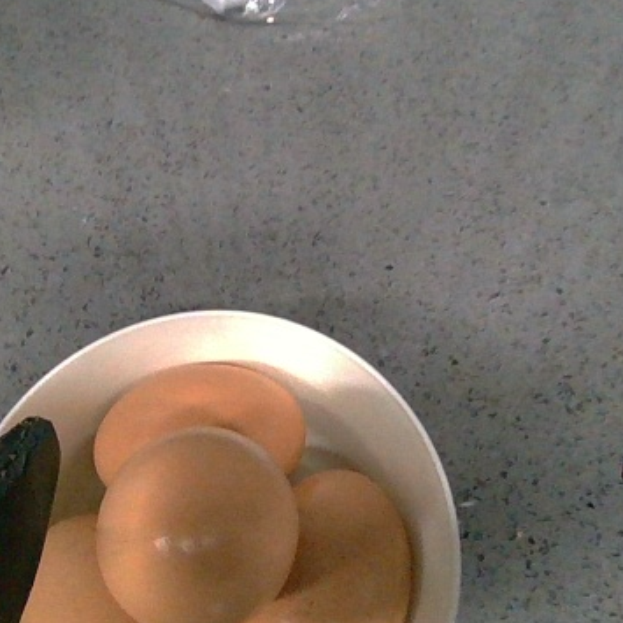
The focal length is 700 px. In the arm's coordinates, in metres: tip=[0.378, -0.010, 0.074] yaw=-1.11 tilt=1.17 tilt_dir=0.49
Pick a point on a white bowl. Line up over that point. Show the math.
White bowl: at (362, 423)
Spot straight below the gripper: (327, 571)
Error right in the picture ≈ 0.011 m
Error up in the picture ≈ 0.039 m
Picture right, in the arm's axes = (cos(yaw), sin(yaw)) = (cos(-1.11), sin(-1.11)) = (0.445, -0.896)
Picture up, in the arm's axes = (-sin(yaw), cos(yaw)) = (0.896, 0.445)
Move = error right * picture right + error up * picture up = 0.011 * (0.445, -0.896) + 0.039 * (0.896, 0.445) = (0.040, 0.007) m
New position = tip + move = (0.378, -0.010) + (0.040, 0.007) = (0.418, -0.003) m
Length of the move = sqrt(0.040^2 + 0.007^2) = 0.041 m
Lined up before the move (within 0.02 m)? 0.041 >= 0.02, so no
